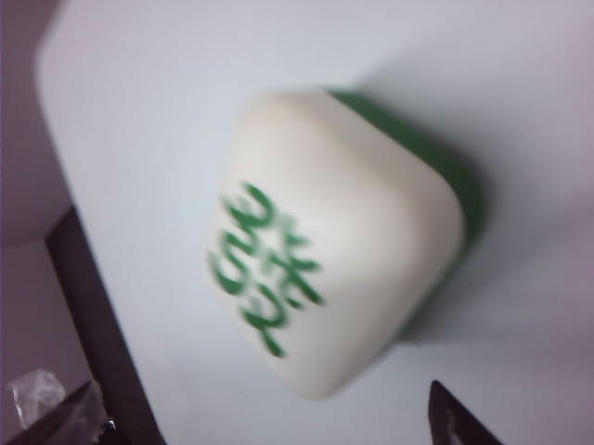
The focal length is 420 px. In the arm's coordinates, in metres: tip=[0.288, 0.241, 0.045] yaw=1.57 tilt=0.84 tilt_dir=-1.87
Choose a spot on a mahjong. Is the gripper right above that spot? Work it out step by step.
Mahjong: at (334, 241)
Going straight down, the gripper lands at: (386, 314)
Gap right in the image ~ -0.012 m
Gap up in the image ~ 0.022 m
Image right, in the arm's axes = (cos(yaw), sin(yaw)) = (cos(1.57), sin(1.57)) = (0.001, 1.000)
Image up, in the arm's axes = (-sin(yaw), cos(yaw)) = (-1.000, 0.001)
Move = gap right * image right + gap up * image up = -0.012 * (0.001, 1.000) + 0.022 * (-1.000, 0.001) = (-0.022, -0.012) m
Goal = tip + move = (0.288, 0.241) + (-0.022, -0.012) = (0.266, 0.229) m
Distance to move = sqrt((-0.022)**2 + (-0.012)**2) = 0.025 m
Lined up (within 0.02 m)? 0.025 >= 0.02, so no
